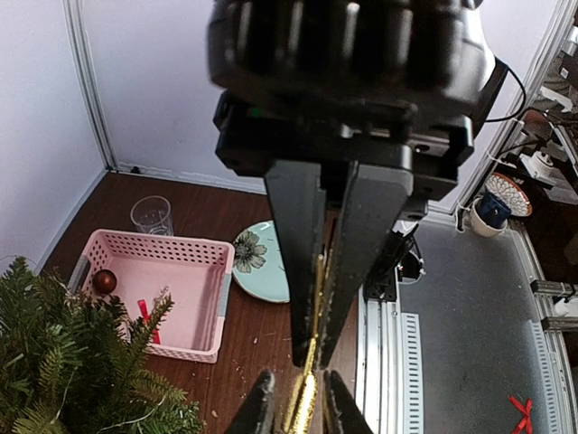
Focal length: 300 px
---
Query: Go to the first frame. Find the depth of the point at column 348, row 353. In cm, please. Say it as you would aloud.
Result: fifty-one centimetres
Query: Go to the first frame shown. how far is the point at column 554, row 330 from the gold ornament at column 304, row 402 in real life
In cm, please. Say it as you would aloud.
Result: eighty-one centimetres
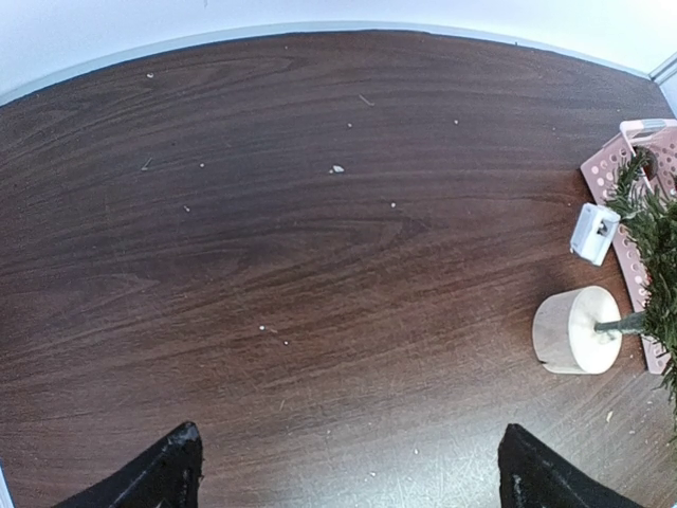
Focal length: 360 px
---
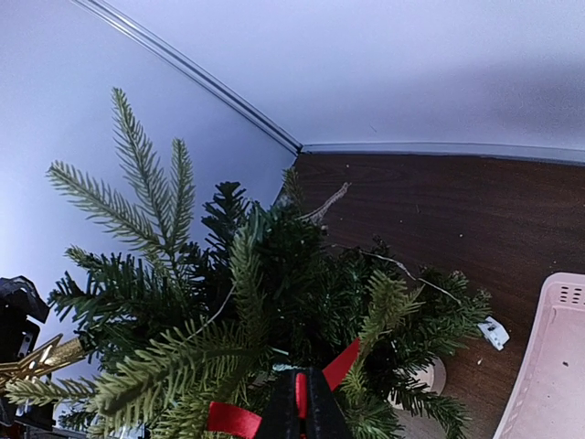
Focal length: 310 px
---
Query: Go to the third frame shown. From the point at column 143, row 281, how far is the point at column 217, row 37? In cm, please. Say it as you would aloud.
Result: fifty-four centimetres
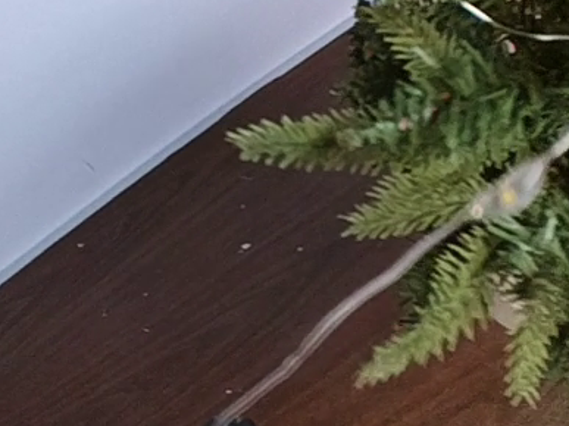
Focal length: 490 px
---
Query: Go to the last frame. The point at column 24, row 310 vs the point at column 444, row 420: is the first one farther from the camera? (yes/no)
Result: yes
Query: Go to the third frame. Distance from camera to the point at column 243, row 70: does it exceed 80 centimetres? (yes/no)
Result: no
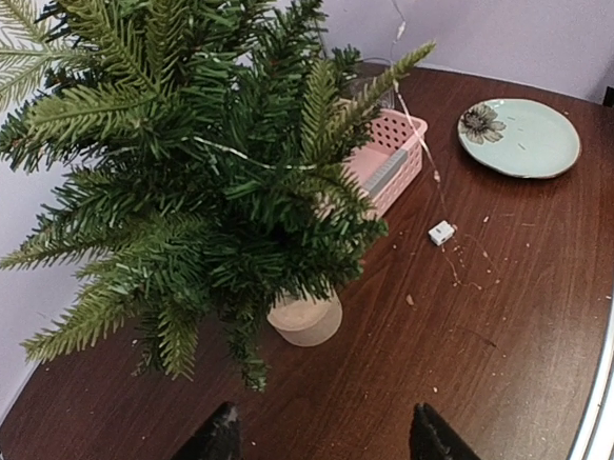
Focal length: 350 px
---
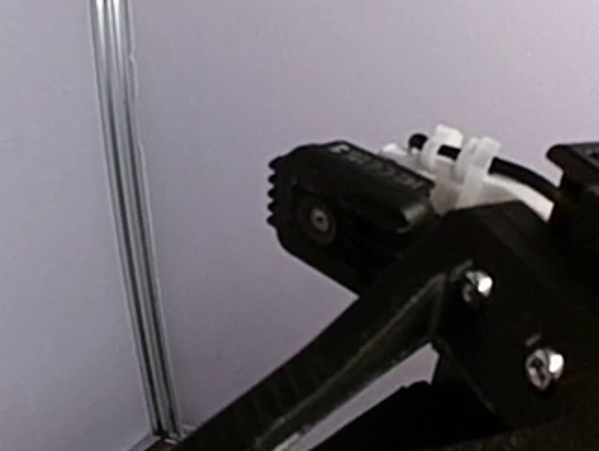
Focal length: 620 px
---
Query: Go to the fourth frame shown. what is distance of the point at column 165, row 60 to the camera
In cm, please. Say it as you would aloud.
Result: fifty-four centimetres
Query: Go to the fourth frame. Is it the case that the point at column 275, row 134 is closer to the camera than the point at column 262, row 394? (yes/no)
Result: yes
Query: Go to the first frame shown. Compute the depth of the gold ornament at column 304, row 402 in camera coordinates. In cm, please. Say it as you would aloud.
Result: ten centimetres
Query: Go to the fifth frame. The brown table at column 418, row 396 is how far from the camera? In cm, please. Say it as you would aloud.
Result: thirty-one centimetres
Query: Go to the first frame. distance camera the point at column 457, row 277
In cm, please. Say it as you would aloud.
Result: sixty-four centimetres
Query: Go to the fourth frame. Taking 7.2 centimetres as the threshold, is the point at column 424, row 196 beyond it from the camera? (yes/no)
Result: yes
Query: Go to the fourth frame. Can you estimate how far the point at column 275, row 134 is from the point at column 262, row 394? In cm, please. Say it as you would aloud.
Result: twenty-nine centimetres
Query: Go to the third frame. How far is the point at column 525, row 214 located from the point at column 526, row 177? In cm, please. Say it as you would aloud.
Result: six centimetres
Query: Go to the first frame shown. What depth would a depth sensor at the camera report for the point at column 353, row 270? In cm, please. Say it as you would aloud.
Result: ten centimetres
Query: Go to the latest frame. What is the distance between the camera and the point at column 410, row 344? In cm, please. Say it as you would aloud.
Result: eleven centimetres
